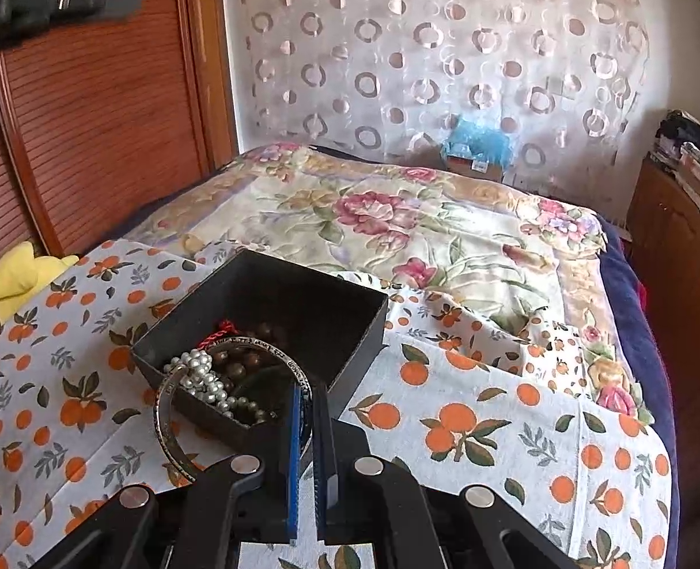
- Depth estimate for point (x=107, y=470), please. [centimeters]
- 17.8 cm
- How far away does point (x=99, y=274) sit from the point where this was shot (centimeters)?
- 34.4 cm
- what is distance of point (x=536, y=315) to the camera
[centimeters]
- 64.0 cm
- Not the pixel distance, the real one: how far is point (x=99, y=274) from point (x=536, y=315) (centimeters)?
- 73.5 cm
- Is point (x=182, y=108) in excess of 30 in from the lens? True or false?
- True
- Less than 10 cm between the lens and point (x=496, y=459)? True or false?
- False
